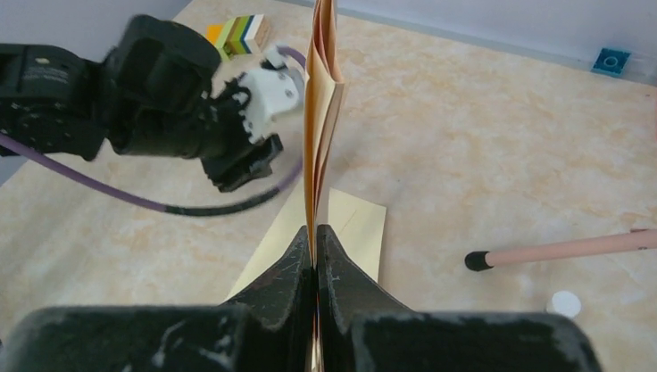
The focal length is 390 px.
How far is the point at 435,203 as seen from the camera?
17.69 inches

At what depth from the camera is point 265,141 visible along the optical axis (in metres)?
0.401

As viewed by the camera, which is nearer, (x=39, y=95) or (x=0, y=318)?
(x=39, y=95)

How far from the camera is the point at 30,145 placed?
0.289 meters

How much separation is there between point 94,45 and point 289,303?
2.966 feet

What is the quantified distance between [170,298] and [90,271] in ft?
0.484

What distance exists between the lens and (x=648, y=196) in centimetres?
39.1

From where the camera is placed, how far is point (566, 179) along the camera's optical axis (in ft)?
1.383

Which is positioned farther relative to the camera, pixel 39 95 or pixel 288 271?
pixel 39 95

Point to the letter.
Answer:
(321, 87)

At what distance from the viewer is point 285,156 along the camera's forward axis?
0.544 m

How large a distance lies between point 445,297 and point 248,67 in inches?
19.26

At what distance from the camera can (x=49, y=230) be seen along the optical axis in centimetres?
60.1

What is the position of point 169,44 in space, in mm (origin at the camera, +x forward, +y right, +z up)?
(288, -121, 107)

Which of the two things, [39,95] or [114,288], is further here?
[114,288]

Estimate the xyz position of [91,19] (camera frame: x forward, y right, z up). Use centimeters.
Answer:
(75.3, -47.2, 33.2)

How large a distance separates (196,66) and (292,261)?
9.64 inches

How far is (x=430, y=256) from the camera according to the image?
42.1 cm
